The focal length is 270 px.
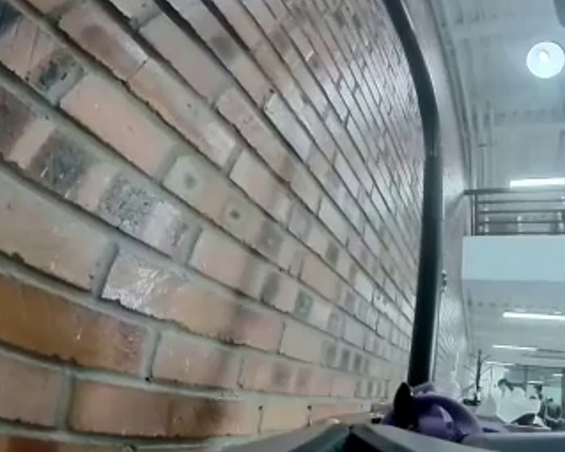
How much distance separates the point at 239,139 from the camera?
0.376m

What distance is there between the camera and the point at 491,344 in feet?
11.711

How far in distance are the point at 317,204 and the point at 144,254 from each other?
0.317 m

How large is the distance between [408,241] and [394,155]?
1.083 ft

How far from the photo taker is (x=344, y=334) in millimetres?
531

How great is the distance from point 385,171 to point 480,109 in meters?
5.063

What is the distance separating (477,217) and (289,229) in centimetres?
422.4

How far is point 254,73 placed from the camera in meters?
0.405

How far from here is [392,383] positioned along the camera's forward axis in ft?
2.468

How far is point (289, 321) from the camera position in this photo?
0.408m

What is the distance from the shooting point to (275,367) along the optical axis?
0.370 metres

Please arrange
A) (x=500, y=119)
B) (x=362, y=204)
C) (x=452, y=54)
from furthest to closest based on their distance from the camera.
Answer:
(x=500, y=119) → (x=452, y=54) → (x=362, y=204)

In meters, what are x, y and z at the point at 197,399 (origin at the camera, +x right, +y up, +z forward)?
(-0.109, -0.193, 0.272)

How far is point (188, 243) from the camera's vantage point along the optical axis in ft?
0.997

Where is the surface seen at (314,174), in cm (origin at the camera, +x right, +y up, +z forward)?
(5.6, 9.5, 50.2)

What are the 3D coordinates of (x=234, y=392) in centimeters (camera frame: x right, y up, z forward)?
(-7.2, -21.1, 31.0)

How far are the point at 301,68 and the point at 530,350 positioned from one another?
18.443 feet

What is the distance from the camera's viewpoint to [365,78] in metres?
0.736

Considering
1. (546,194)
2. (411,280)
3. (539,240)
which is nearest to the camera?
(411,280)

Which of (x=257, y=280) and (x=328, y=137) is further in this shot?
(x=328, y=137)

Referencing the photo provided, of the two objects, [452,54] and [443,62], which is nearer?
[443,62]

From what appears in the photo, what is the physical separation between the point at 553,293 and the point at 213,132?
4.419 m
